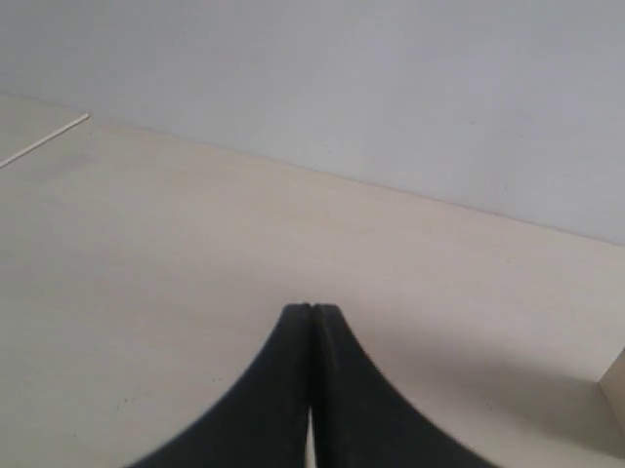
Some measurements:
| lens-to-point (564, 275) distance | 0.585 meters |
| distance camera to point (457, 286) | 0.514 meters |
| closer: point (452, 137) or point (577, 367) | point (577, 367) |
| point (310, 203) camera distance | 0.604 meters |
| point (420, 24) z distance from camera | 0.571 meters |
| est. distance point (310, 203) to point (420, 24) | 0.249 meters |
